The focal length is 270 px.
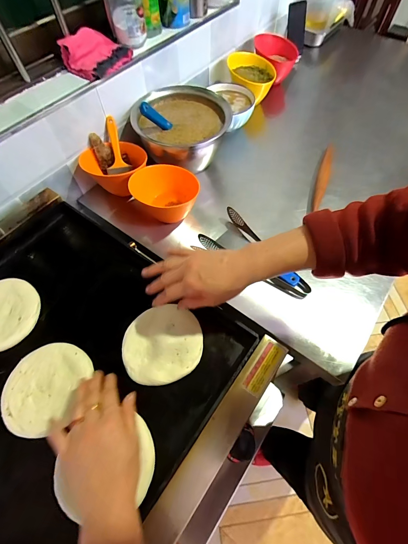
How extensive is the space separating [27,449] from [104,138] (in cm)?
66.9

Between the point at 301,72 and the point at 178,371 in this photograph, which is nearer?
the point at 178,371

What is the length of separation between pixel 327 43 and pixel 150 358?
1.52 meters

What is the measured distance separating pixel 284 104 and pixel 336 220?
792mm

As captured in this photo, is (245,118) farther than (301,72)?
No

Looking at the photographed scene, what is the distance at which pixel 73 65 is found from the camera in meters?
0.61

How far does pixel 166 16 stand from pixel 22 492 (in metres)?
1.02

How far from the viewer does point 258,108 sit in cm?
95.3

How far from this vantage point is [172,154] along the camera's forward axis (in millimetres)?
687

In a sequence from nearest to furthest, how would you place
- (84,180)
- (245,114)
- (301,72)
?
1. (84,180)
2. (245,114)
3. (301,72)

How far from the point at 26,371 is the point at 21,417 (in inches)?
2.51

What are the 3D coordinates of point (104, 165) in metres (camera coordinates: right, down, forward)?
(-0.262, -0.281, 0.707)

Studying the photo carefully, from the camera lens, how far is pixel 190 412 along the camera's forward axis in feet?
1.37

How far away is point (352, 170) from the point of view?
798mm

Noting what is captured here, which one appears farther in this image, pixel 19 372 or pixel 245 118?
pixel 245 118

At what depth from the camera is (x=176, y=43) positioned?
0.74 meters

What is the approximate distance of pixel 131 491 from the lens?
0.918 ft

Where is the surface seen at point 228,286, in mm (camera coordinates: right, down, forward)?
(33, 20, 352)

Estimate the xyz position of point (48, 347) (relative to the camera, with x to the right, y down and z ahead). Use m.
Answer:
(-0.249, 0.120, 0.428)

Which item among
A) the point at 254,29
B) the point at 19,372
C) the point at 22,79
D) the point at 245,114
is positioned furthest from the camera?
the point at 254,29

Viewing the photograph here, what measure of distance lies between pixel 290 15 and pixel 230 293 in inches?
48.33

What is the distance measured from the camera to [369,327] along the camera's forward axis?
0.71 metres

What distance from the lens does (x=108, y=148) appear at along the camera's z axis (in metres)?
0.70
